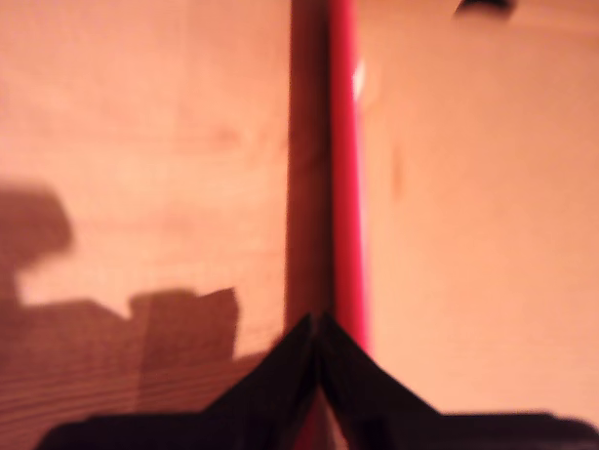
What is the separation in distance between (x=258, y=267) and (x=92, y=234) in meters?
0.073

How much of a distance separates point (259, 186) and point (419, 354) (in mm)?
122

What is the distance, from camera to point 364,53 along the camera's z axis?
11.68 inches

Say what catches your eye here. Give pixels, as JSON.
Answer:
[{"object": "box", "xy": [343, 167]}]

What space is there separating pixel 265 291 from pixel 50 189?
0.323ft

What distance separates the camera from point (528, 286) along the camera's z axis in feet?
0.892

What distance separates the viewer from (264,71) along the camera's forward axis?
25.4 cm

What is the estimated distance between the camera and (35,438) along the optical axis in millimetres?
143

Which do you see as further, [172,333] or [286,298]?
[286,298]

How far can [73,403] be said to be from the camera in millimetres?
152

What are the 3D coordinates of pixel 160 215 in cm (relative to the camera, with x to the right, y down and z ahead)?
(-6.0, -0.4, 19.1)

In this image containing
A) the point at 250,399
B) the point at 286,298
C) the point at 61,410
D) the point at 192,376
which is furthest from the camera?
the point at 286,298

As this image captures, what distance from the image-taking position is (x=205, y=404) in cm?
17.7

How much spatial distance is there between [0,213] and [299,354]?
0.124 metres

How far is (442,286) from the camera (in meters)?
0.253

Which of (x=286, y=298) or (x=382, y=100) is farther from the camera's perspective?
(x=382, y=100)

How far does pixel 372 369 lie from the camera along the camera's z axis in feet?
0.309

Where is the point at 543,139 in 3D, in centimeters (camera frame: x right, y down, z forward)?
(18.0, -6.3, 32.5)
